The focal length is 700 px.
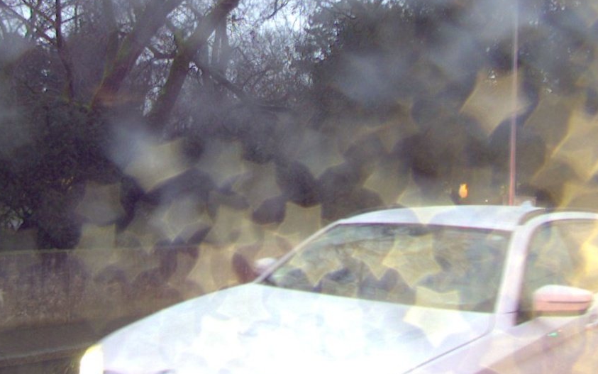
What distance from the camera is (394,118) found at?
1496 cm

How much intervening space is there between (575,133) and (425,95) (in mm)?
6030

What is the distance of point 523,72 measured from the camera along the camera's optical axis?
65.9ft

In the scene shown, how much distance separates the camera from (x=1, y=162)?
8.30m

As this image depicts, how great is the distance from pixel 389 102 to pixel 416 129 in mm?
927

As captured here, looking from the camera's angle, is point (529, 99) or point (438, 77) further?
point (529, 99)

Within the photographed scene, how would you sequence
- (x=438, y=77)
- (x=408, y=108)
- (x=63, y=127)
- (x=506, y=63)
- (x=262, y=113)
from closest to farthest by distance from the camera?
(x=63, y=127) < (x=408, y=108) < (x=438, y=77) < (x=506, y=63) < (x=262, y=113)

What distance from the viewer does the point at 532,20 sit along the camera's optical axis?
69.0ft

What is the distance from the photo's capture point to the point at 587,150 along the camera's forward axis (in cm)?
2026

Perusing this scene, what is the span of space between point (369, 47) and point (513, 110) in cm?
511

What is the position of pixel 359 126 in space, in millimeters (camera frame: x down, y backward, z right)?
(-1161, -14625, 1134)

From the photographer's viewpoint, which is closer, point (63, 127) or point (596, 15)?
point (63, 127)

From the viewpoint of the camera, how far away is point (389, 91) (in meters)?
15.1

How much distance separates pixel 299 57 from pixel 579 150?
8179mm

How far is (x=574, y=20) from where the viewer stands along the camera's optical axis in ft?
65.2

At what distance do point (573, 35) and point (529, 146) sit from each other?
294cm

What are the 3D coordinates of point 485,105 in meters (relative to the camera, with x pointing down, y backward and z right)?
(-2.02, -19.54, 4.70)

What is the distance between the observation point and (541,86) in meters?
20.2

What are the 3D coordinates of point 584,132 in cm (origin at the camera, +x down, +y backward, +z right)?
(-139, -2046, 738)

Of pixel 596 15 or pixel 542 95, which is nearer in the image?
pixel 596 15

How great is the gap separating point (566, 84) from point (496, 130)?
279cm

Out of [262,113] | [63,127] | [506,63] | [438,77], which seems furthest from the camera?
[262,113]

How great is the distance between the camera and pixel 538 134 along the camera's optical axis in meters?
20.1
